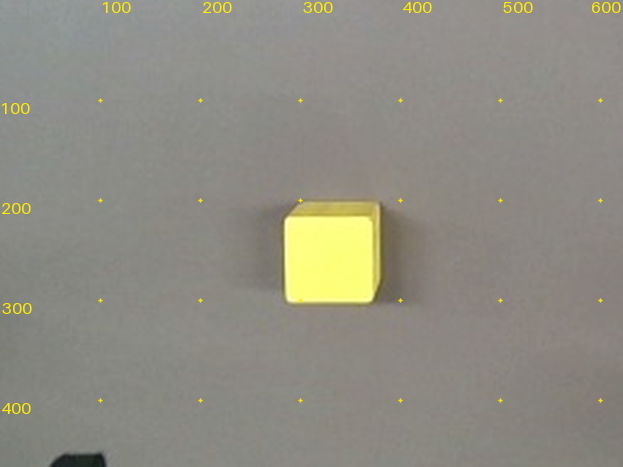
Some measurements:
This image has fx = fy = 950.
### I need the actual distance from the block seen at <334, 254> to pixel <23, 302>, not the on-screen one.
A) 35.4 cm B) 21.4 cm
B

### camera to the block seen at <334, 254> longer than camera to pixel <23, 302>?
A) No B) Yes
A

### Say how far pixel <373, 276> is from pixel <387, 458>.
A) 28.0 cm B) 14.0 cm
B

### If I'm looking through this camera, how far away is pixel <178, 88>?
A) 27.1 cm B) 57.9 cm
B

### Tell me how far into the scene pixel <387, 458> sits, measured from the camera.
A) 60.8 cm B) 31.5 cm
A

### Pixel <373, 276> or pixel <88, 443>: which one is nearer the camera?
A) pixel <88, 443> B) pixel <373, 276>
B

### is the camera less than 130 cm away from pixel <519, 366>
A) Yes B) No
A

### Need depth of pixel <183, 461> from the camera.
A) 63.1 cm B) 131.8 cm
A

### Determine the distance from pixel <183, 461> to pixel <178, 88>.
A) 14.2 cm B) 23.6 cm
B

